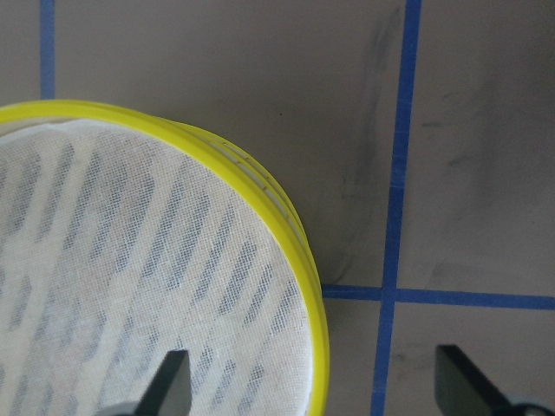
**Question:** What's the depth to the point at (379, 58)?
**Answer:** approx. 10.4 inches

**Question:** What's the depth to the point at (191, 278)?
**Answer:** approx. 7.8 inches

**Question:** What's the depth to the point at (441, 133)?
**Answer:** approx. 10.6 inches

